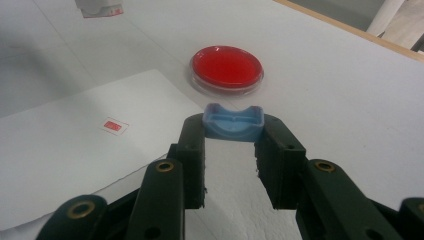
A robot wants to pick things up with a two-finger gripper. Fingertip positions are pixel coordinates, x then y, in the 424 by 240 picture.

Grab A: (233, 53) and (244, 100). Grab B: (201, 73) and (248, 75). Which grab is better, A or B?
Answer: A

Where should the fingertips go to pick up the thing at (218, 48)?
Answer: [[185, 67], [266, 80]]

